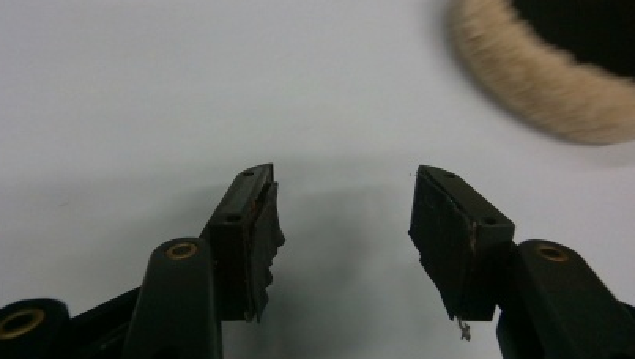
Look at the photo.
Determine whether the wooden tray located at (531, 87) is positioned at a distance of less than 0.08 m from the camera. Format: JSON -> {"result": false}
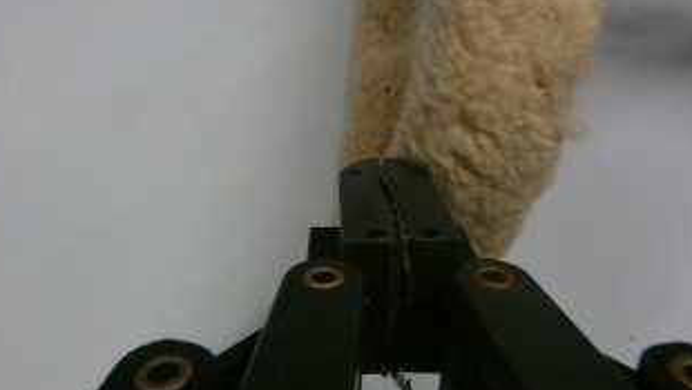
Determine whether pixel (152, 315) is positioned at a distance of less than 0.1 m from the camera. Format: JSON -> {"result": false}
